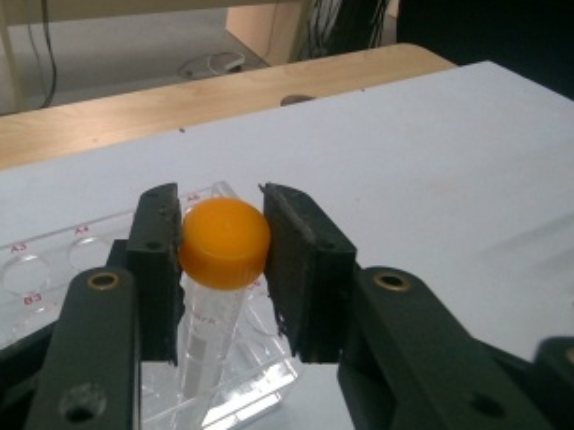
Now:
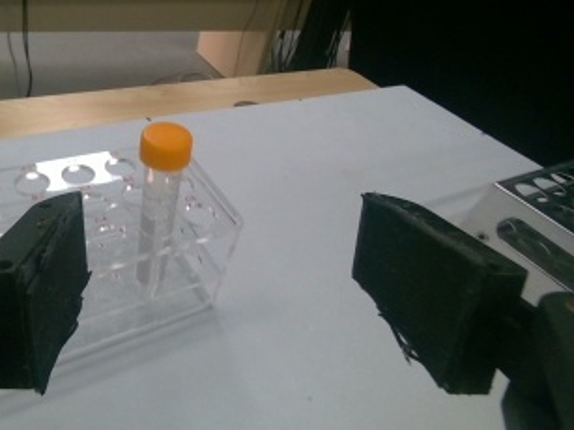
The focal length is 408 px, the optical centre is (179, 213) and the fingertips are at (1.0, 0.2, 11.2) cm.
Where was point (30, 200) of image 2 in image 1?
[23, 305]
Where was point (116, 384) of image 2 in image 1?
out of view
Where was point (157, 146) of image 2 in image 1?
[211, 257]
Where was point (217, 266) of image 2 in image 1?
[291, 371]
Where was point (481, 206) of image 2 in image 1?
out of view
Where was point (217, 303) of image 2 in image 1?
[288, 402]
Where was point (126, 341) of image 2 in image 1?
out of view
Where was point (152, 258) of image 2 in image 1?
[199, 399]
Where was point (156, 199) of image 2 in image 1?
[208, 319]
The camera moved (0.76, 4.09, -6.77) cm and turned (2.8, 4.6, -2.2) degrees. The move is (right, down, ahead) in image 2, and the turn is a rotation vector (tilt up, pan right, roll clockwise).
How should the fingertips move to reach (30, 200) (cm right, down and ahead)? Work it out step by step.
In image 1: (23, 305)
Lens distortion: small
With the camera's turn undone = (23, 305) rotated by (-2.8, -4.6, 2.2) degrees = (-22, 323)
Shift in y = 323 - 200 = 123 px
Pixels from centre = 323 - 213 = 110 px
Depth = (focal length × move down - pixels from centre × move ahead) / shift = (408 × 4.09 - 110 × (-6.77)) / 123 = (1668.72 - (-744.7)) / 123 = 2413.42 / 123 = 19.6 cm
Right of the camera = (x - centre x) × depth / focal length = (30 - 179) × 19.6 / 408 = -7.2 cm
Down from the camera = (y - centre y) × depth / focal length = (200 - 213) × 19.6 / 408 = -0.6 cm
Offset = (right, down, depth) - fingertips = (-7.2, -0.6, 19.6) - (1.0, 0.2, 11.2) = (-8.2, -0.8, 8.4) cm
Between the fingers? no
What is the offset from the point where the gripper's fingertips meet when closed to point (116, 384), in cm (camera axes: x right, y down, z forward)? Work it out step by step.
In image 1: out of view, so can't triangulate
Depth by eye ≈ 20.9 cm
Right of the camera = (x - centre x) × depth / focal length = (116 - 179) × 20.9 / 408 = -3.2 cm
Down from the camera = (y - centre y) × depth / focal length = (384 - 213) × 20.9 / 408 = 8.8 cm
Offset = (right, down, depth) - fingertips = (-3.2, 8.8, 20.9) - (1.0, 0.2, 11.2) = (-4.2, 8.6, 9.7) cm
Between the fingers? no
